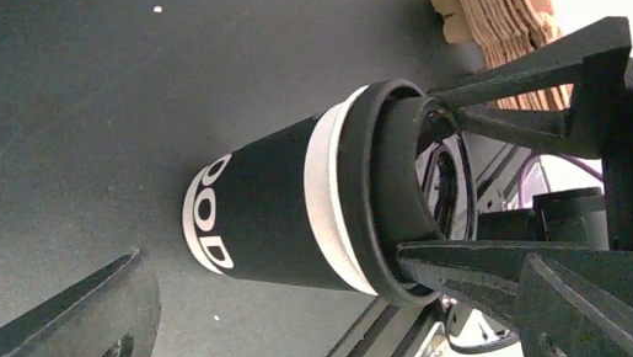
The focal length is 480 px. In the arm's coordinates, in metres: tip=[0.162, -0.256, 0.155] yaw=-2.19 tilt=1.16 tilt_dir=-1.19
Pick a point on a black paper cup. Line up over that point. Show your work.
Black paper cup: at (291, 208)
Spot straight below the gripper: (33, 305)
Offset right in the picture ~ 0.049 m
Offset up in the picture ~ 0.035 m
Picture right, in the arm's axes = (cos(yaw), sin(yaw)) = (cos(-2.19), sin(-2.19)) = (-0.580, -0.814)
Picture up, in the arm's axes = (-sin(yaw), cos(yaw)) = (0.814, -0.580)
Move = offset right * picture right + offset up * picture up = 0.049 * (-0.580, -0.814) + 0.035 * (0.814, -0.580) = (0.000, -0.060) m
Goal = tip + move = (0.162, -0.256) + (0.000, -0.060) = (0.162, -0.316) m
Distance to move = sqrt(0.000**2 + (-0.060)**2) = 0.060 m
Lined up before moving (within 0.02 m)? 0.060 >= 0.02, so no
